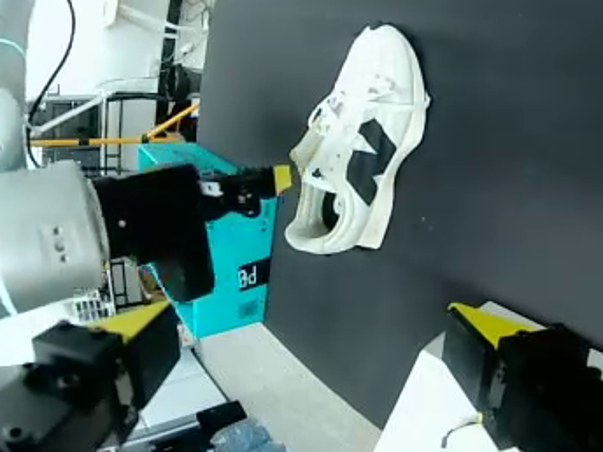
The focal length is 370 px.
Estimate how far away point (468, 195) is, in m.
0.378
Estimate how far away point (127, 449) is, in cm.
209.9
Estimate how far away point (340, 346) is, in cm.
55.3
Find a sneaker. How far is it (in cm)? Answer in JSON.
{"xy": [360, 146], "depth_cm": 41.1}
